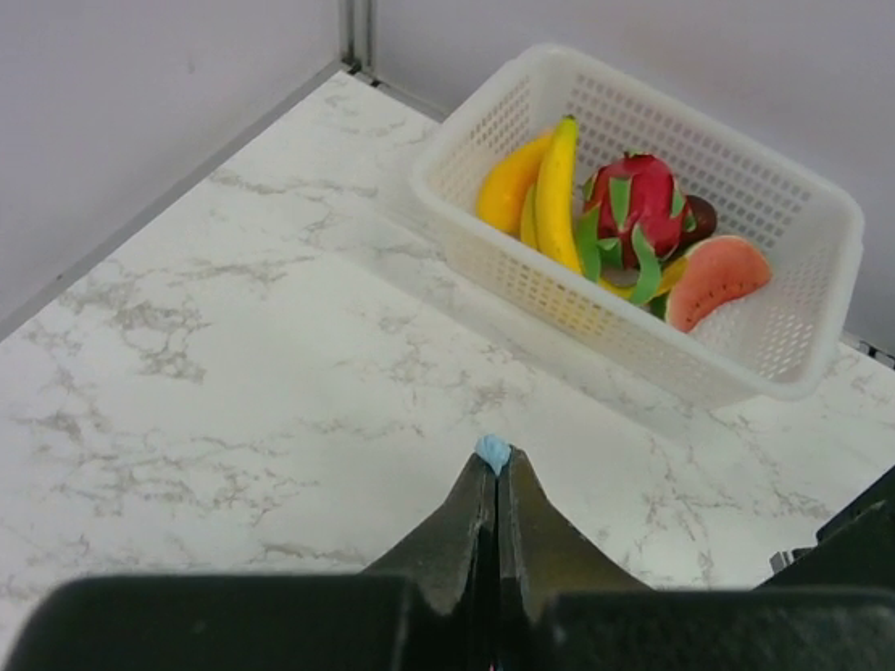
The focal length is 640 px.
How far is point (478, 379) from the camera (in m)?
0.53
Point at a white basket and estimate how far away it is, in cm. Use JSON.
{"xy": [770, 342], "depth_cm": 54.4}
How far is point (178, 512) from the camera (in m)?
0.43
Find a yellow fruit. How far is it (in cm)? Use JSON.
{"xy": [500, 199], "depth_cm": 55.2}
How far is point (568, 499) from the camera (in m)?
0.49
